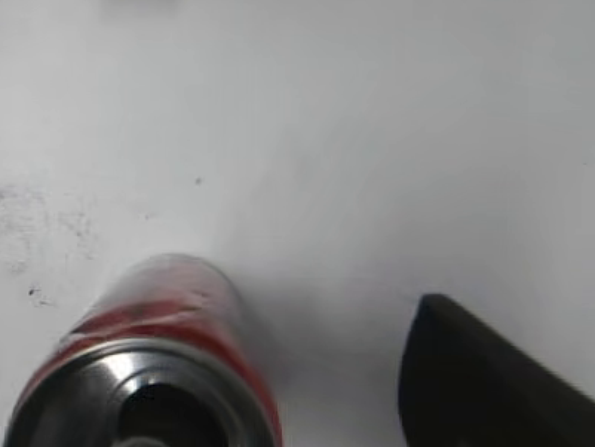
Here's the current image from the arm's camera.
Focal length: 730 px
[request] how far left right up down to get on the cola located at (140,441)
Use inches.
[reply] 0.4 left, 0.8 down
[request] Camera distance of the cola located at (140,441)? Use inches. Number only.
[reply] 5.3
